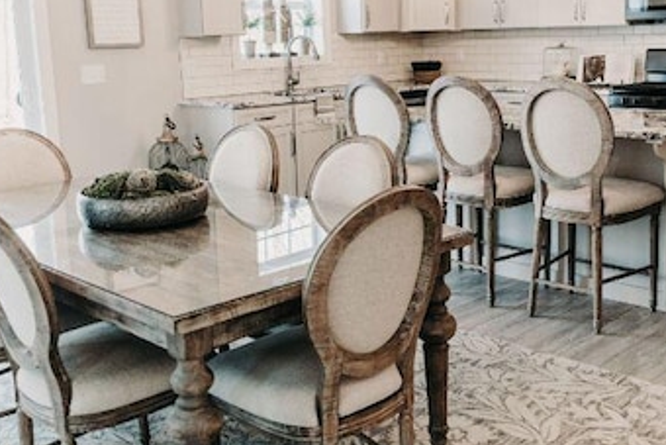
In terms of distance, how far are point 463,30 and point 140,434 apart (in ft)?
17.2

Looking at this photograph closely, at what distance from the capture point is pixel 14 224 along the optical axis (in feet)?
9.65

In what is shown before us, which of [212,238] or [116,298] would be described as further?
[212,238]

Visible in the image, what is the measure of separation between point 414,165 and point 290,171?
1.51 m

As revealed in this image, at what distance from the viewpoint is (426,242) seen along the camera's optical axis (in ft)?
6.83

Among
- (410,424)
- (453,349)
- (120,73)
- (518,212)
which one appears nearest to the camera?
(410,424)

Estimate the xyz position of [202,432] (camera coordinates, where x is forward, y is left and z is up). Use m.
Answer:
(2.02, 0.31, -0.50)

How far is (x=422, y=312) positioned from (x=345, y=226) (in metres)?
0.45

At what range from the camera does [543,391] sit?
10.4ft

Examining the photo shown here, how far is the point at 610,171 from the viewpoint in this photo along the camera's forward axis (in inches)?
163

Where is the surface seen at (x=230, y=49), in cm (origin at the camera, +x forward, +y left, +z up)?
(620, 76, 129)

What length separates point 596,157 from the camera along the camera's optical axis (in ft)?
11.7

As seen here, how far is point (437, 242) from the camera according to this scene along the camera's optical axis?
209 centimetres

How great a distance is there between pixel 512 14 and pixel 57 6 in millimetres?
3531

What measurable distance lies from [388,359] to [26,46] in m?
3.96

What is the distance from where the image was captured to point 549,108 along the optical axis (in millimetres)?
3645

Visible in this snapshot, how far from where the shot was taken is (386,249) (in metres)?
1.98

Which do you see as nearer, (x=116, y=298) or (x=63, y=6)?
(x=116, y=298)

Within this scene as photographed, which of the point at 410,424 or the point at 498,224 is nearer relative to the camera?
the point at 410,424

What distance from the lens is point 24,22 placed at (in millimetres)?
5165

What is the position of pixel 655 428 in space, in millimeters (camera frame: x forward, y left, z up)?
(2839, -1118, -713)

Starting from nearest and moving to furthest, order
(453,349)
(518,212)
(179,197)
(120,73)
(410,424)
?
1. (410,424)
2. (179,197)
3. (453,349)
4. (518,212)
5. (120,73)

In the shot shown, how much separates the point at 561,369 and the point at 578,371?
0.23ft
